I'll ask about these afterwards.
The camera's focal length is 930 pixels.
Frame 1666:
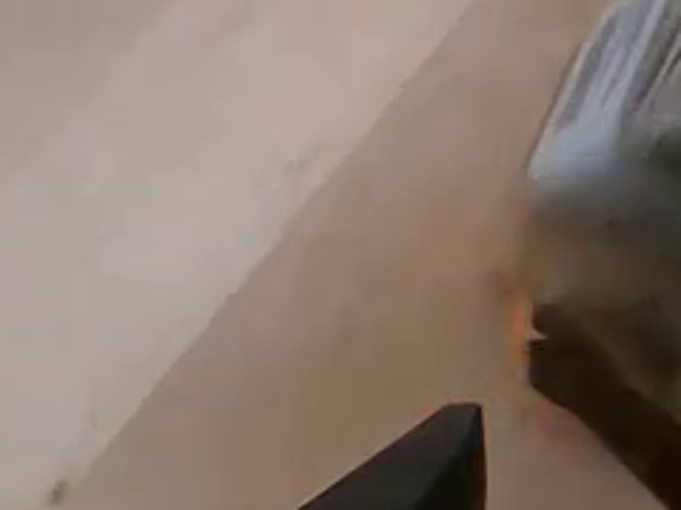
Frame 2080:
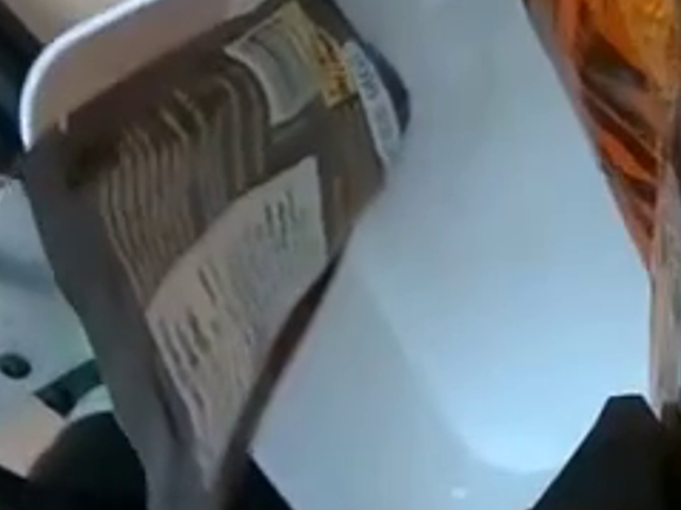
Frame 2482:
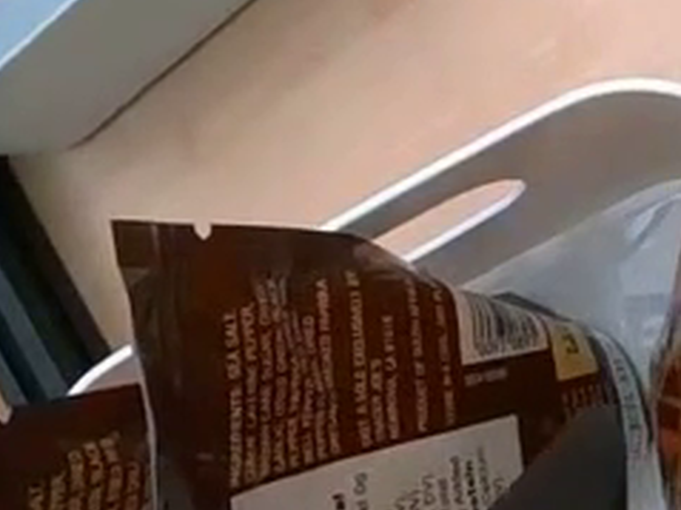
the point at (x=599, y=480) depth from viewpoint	0.079 m
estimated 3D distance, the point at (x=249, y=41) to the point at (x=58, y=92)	0.045 m
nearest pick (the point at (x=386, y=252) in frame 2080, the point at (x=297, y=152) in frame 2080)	the point at (x=297, y=152) in frame 2080
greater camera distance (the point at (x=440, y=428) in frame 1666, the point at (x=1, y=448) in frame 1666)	the point at (x=1, y=448) in frame 1666
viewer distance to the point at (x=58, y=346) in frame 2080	0.283 m
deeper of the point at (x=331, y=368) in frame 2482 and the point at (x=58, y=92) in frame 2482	the point at (x=58, y=92) in frame 2482
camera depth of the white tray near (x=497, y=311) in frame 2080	0.264 m
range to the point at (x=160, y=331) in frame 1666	0.198 m
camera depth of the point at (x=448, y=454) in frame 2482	0.148 m
